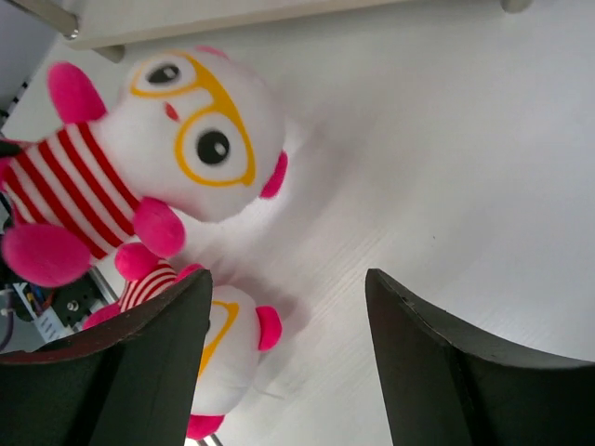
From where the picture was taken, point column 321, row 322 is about 36 cm away.
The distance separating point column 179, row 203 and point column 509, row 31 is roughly 31 cm.
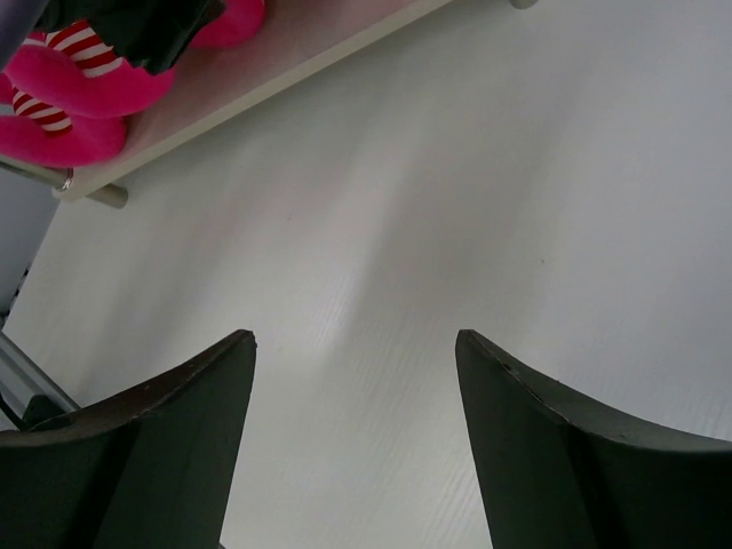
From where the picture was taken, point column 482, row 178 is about 33 cm away.
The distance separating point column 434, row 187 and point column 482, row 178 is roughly 4 cm.
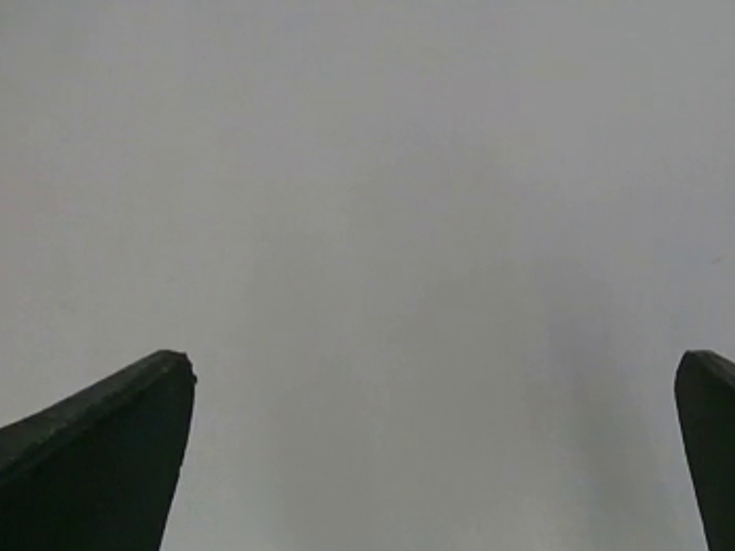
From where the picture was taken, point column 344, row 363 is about 37 cm away.
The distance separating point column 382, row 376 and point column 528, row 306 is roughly 7 cm.
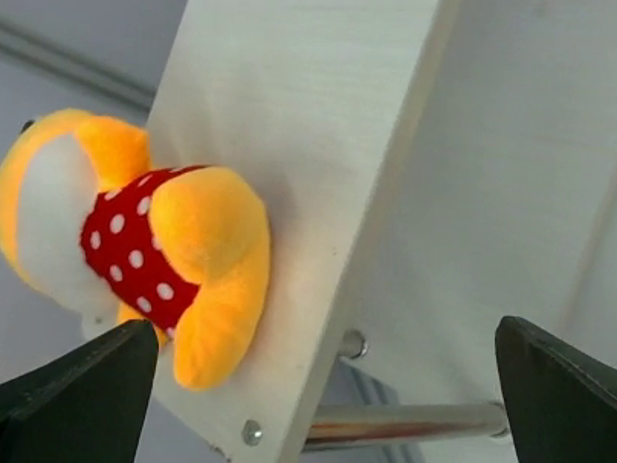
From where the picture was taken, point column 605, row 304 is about 51 cm away.
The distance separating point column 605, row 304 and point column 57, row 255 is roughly 44 cm.
